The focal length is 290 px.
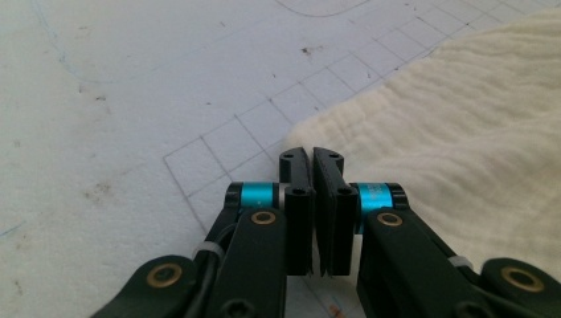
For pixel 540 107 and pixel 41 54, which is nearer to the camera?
pixel 540 107

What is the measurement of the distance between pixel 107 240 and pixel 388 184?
4.15 inches

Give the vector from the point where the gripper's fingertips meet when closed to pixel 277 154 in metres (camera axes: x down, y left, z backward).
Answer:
(-0.010, 0.011, -0.018)

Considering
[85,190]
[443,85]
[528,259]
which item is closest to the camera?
[528,259]

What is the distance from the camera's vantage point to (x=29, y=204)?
4.68 inches

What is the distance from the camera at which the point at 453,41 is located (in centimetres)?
17.2

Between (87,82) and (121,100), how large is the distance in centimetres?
2.5

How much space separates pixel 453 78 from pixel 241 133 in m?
0.119

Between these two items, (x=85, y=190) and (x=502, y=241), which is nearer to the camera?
(x=502, y=241)

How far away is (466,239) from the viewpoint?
0.096m

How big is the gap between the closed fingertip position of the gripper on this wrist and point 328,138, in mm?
23

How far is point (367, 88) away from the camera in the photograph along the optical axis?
0.502ft

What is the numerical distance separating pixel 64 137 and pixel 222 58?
3.51 inches

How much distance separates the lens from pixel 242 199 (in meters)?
0.084

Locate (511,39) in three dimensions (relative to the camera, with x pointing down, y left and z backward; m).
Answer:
(-0.071, -0.137, -0.169)

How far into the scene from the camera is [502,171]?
108 mm

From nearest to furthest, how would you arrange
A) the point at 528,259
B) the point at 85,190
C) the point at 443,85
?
1. the point at 528,259
2. the point at 85,190
3. the point at 443,85

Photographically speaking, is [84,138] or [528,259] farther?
[84,138]

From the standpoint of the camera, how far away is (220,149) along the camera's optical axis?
0.436 ft

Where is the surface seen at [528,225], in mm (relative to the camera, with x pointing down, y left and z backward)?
(23, -85, -98)

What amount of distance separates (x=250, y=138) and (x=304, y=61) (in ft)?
0.197

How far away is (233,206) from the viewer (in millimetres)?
83

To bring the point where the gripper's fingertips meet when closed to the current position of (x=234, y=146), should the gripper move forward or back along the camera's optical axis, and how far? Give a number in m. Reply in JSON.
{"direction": "forward", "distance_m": 0.020}

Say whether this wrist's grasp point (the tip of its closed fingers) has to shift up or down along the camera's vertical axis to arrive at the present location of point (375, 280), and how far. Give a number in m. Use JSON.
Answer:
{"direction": "down", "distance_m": 0.022}

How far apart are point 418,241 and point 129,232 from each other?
0.340 ft

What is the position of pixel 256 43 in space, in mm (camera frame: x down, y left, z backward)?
(-70, 15, -172)

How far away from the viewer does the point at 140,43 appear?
0.171 metres
